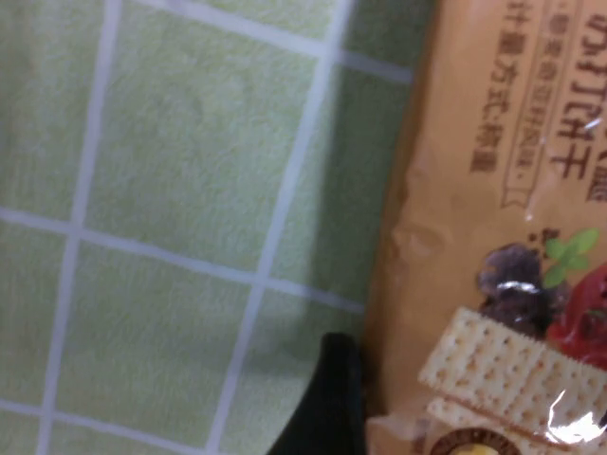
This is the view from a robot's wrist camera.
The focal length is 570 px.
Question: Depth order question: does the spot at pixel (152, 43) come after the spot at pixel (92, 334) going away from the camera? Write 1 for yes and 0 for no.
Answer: 0

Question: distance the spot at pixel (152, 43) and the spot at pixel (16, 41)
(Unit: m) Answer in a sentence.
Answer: The direct distance between the spot at pixel (152, 43) and the spot at pixel (16, 41) works out to 0.03 meters.

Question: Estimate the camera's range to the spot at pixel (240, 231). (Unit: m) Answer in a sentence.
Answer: In this image, the depth of the spot at pixel (240, 231) is roughly 0.12 meters.

